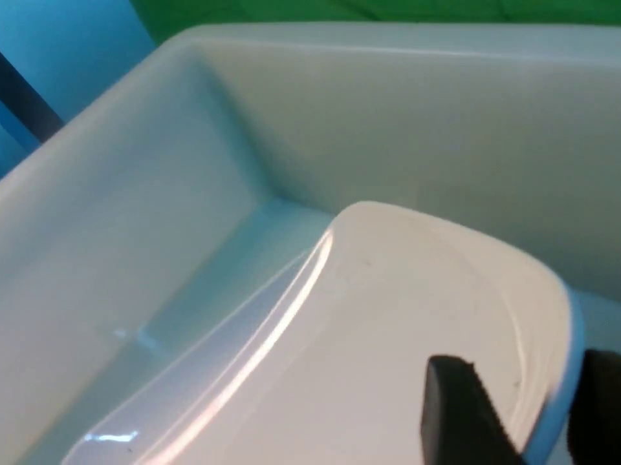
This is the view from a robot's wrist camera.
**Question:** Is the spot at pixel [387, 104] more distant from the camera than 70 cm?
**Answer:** nope

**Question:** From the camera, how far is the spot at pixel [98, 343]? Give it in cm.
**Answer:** 40.8

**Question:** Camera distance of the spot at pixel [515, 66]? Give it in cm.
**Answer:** 23.5

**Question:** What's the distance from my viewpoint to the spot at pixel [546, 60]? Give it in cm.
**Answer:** 22.5

